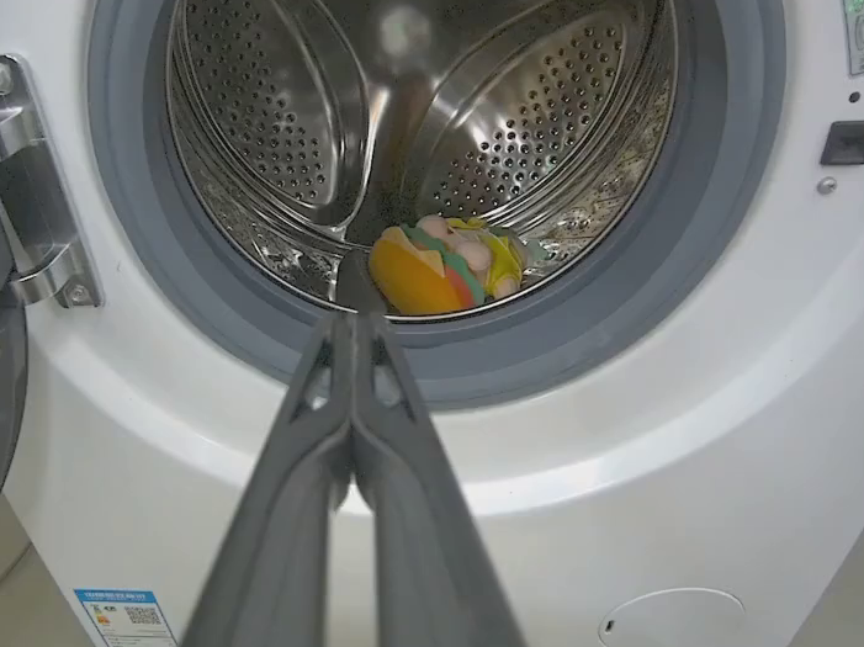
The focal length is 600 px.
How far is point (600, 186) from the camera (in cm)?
65.2
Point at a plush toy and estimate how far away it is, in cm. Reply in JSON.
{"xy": [449, 264], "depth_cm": 58.1}
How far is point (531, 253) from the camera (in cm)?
63.7
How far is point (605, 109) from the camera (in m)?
0.668
